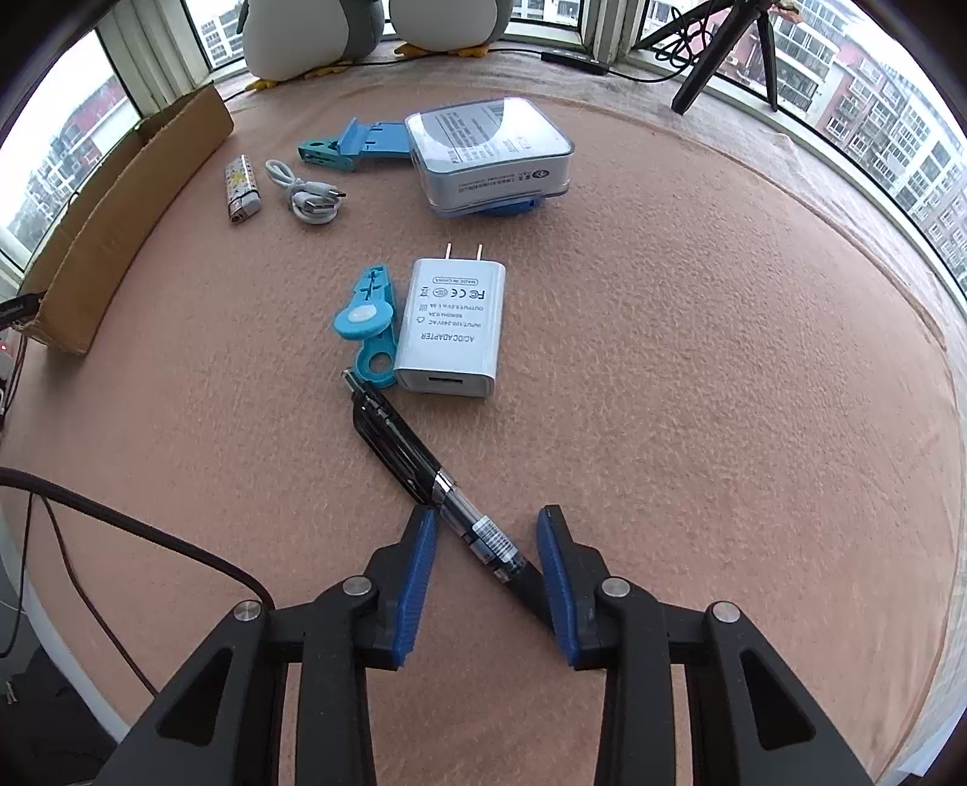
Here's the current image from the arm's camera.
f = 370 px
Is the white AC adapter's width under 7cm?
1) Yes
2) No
1
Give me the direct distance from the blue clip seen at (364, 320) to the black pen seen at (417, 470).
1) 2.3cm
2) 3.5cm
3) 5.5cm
3
